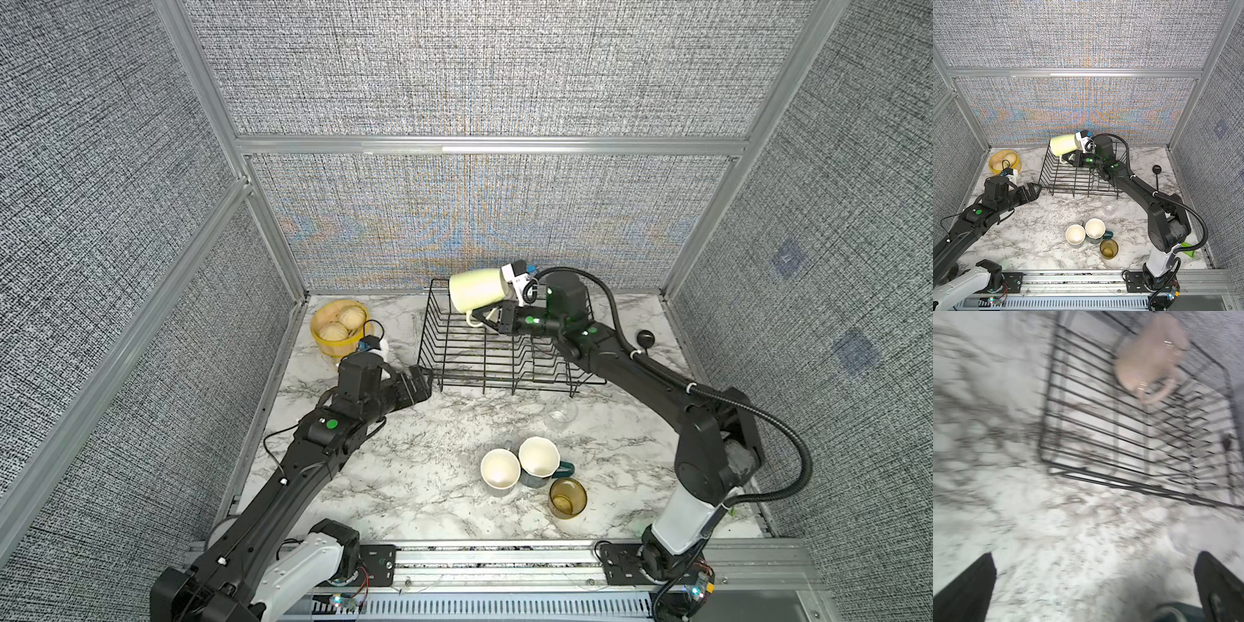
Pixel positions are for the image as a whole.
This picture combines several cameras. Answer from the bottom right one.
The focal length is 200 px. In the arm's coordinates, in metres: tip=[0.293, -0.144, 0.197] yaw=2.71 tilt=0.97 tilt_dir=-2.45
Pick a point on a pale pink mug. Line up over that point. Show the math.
Pale pink mug: at (1150, 356)
Spot straight below the gripper: (1008, 543)
Offset right in the image ≈ 0.174 m
Offset up in the image ≈ 0.275 m
Image right, in the arm's axes = (cos(yaw), sin(yaw)) = (cos(2.71), sin(2.71)) = (-0.908, 0.418)
Image up, in the arm's axes = (-sin(yaw), cos(yaw)) = (-0.418, -0.908)
Move = offset right × image right + offset up × image up = 0.174 × (-0.908, 0.418) + 0.275 × (-0.418, -0.908) = (-0.273, -0.177) m
Goal = tip + move = (0.293, -0.144) + (-0.273, -0.177) = (0.020, -0.321) m
Distance to move = √((-0.273)² + (-0.177)²) = 0.325 m
Lined up before the move (within 0.02 m)? 0.325 ≥ 0.02, so no
